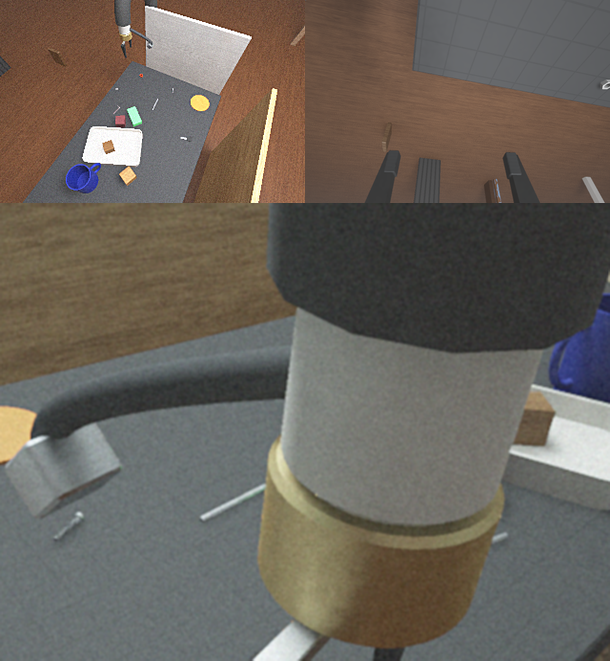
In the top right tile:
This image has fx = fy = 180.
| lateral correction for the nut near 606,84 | right: 18 centimeters |
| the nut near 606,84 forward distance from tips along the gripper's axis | 10 centimeters |
